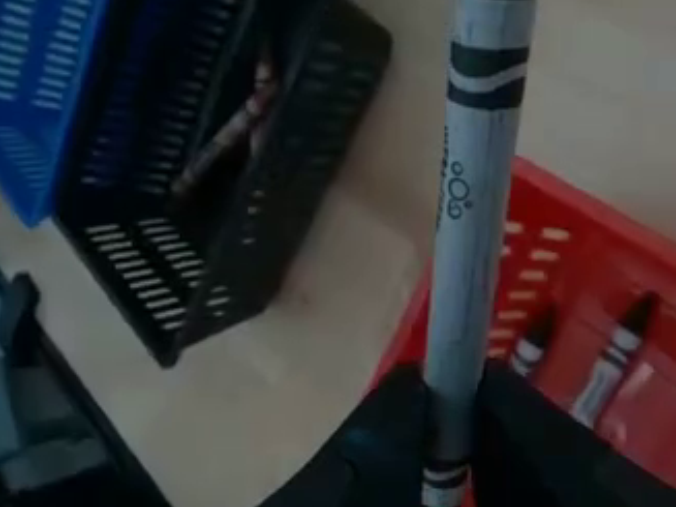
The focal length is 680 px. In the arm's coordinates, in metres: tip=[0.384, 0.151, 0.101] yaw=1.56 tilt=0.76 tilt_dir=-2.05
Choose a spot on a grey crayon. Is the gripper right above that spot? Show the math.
Grey crayon: at (466, 164)
Going straight down, the gripper lands at: (662, 321)
Gap right in the picture ≈ 0.019 m, ignoring height (the point only appears left of the landing spot because of the viewpoint)
Gap up in the picture ≈ 0.031 m
Picture right, in the arm's axes = (cos(yaw), sin(yaw)) = (cos(1.56), sin(1.56)) = (0.011, 1.000)
Picture up, in the arm's axes = (-sin(yaw), cos(yaw)) = (-1.000, 0.011)
Move = gap right × picture right + gap up × picture up = 0.019 × (0.011, 1.000) + 0.031 × (-1.000, 0.011) = (-0.031, 0.019) m
Goal = tip + move = (0.384, 0.151) + (-0.031, 0.019) = (0.353, 0.170) m
Length of the move = √((-0.031)² + 0.019²) = 0.036 m
Lined up (within 0.02 m)? 0.036 ≥ 0.02, so no
